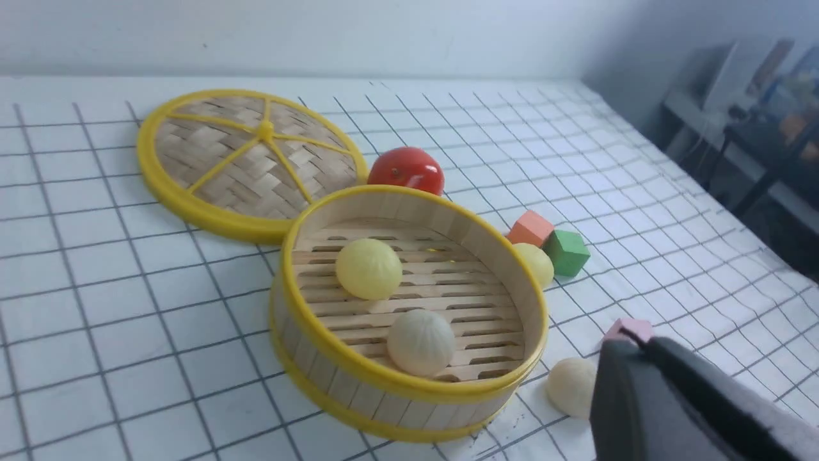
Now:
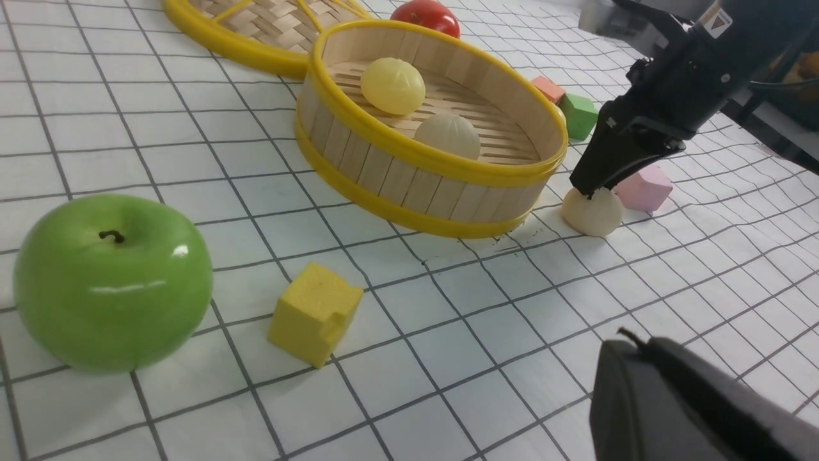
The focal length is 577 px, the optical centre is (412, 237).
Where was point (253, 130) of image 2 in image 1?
[224, 326]
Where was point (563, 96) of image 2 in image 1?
[551, 234]
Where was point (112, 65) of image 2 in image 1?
[82, 262]
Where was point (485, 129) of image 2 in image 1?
[468, 297]
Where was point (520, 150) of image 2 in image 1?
[503, 319]
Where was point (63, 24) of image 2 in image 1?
[33, 213]
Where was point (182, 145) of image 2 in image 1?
[149, 362]
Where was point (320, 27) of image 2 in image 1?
[300, 184]
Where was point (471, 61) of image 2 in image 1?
[453, 216]
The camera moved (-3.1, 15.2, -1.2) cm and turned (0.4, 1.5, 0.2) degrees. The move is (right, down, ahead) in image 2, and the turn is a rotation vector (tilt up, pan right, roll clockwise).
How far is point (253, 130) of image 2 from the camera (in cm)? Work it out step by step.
Match in image 1: (224, 326)
Lens distortion: small
Corrected for the turn = (224, 326) rotated by (-0.4, -1.5, -0.2) degrees = (207, 332)
Parallax in y = 332 - 130 = 202 px
Pixels from centre = 332 - 237 = 95 px
Depth = (focal length * move down - pixels from centre * move ahead) / parallax = (577 * 15.2 - 95 * (-1.2)) / 202 = (8770.4 - (-114)) / 202 = 8884.4 / 202 = 44.0 cm
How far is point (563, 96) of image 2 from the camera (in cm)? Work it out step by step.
Match in image 1: (551, 234)
Lens distortion: small
Corrected for the turn = (551, 234) rotated by (-0.4, -1.5, -0.2) degrees = (535, 238)
Parallax in y = 238 - 96 = 142 px
Pixels from centre = 238 - 237 = 1 px
Depth = (focal length * move down - pixels from centre * move ahead) / parallax = (577 * 15.2 - 1 * (-1.2)) / 142 = (8770.4 - (-1.2)) / 142 = 8771.6 / 142 = 61.8 cm
